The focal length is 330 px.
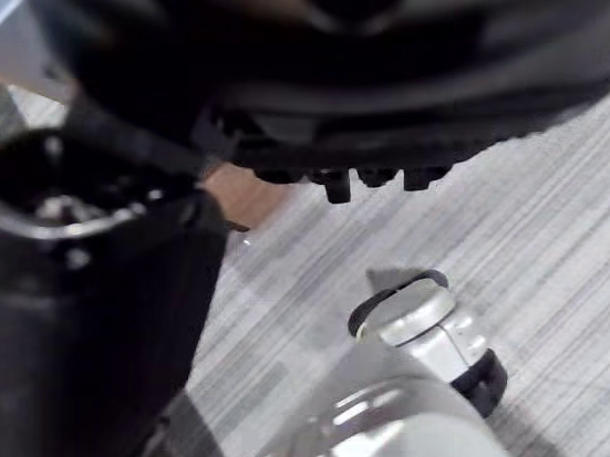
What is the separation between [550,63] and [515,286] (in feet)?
1.827

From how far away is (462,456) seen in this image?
0.264 ft

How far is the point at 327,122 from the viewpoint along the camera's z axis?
0.201 ft

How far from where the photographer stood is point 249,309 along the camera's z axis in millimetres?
688

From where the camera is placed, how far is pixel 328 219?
66.2 centimetres

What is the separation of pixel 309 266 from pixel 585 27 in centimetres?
58.8

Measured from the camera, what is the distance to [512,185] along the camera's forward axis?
57.0 centimetres

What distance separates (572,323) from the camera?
514mm

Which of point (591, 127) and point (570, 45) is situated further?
point (591, 127)

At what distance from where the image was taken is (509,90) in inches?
2.70

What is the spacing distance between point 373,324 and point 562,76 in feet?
0.730

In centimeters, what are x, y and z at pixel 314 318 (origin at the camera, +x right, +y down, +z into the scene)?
(2.0, 17.5, 64.1)

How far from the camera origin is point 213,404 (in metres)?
0.682

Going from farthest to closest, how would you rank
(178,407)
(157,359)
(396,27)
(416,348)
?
(178,407)
(416,348)
(396,27)
(157,359)

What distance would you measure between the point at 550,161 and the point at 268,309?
0.578 metres

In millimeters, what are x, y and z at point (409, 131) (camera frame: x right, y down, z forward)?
(21, -20, 69)

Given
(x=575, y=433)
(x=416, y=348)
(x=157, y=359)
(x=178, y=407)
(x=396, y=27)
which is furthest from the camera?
(x=178, y=407)

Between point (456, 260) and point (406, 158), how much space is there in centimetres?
55.7

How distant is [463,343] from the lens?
256 mm

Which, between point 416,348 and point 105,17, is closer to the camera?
point 105,17

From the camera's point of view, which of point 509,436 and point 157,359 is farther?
point 509,436

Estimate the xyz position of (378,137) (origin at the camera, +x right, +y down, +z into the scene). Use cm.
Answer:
(1.5, -1.9, 6.9)

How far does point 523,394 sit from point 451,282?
0.208 meters
